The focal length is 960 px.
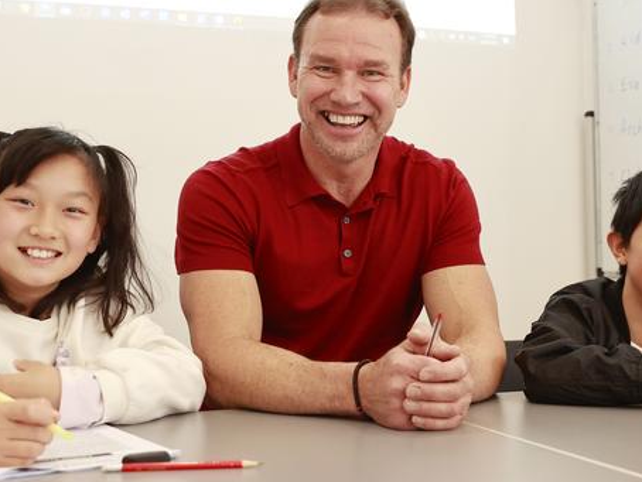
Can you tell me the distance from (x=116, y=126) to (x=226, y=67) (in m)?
0.40

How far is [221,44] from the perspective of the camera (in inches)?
119

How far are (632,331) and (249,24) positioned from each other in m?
1.80

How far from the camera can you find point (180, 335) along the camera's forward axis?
297 cm

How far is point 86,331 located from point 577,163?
8.19 feet

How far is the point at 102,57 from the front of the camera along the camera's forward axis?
114 inches

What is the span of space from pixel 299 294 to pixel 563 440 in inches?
28.8

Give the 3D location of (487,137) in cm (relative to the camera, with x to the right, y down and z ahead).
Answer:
(59, -37, 339)

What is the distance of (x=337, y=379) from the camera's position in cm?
133

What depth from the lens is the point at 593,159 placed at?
3482 mm

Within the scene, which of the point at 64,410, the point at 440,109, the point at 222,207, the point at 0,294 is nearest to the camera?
the point at 64,410

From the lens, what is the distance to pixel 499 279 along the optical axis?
11.1 feet

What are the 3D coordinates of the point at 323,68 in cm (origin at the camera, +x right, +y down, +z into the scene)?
(0, -33, 184)

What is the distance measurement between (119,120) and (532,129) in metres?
1.48

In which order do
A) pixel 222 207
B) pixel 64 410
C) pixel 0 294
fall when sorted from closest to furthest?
1. pixel 64 410
2. pixel 0 294
3. pixel 222 207

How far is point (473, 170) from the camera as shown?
3.37 m

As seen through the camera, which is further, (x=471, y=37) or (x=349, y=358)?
(x=471, y=37)

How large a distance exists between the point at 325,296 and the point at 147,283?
1.16m

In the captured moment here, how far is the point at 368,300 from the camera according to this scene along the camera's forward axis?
1811mm

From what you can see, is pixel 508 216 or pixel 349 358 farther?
pixel 508 216

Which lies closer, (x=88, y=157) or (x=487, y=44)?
(x=88, y=157)

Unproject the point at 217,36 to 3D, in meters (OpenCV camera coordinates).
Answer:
(-0.33, -0.65, 3.02)

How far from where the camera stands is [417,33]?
326 cm
